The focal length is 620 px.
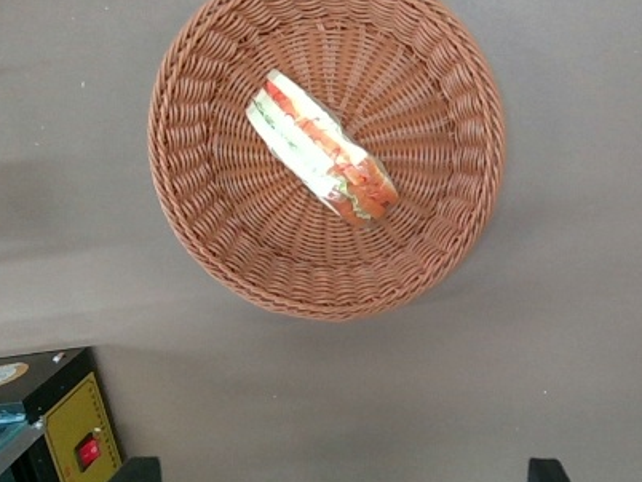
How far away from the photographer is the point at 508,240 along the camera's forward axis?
57.0 centimetres

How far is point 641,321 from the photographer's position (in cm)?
56.9

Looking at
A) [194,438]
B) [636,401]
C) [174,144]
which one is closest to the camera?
[174,144]

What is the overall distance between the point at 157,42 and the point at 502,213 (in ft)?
1.132

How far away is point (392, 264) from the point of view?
56.1 centimetres

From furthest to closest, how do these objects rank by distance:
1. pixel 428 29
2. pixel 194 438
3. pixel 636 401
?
1. pixel 194 438
2. pixel 636 401
3. pixel 428 29

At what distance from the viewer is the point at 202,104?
554 millimetres

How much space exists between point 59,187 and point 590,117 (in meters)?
0.495

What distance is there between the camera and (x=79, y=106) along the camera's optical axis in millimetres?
596

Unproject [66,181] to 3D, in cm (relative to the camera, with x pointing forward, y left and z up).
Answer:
(61.5, 23.6, 5.5)

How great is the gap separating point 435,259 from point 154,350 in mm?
303

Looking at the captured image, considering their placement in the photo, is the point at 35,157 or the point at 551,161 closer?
the point at 551,161

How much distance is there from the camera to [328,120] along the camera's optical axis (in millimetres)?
466

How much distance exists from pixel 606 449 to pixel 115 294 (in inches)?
20.58

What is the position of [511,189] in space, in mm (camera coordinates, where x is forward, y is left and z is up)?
(559, -177, 48)

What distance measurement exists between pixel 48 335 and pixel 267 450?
250 millimetres

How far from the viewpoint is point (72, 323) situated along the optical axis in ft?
2.126

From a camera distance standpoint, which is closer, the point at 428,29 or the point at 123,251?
the point at 428,29

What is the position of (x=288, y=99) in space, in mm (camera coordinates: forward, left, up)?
(496, 24, 110)

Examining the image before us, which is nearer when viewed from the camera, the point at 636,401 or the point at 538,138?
the point at 538,138

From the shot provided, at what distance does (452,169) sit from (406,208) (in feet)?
0.177

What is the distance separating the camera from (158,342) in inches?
25.25

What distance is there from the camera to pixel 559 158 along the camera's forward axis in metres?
0.547
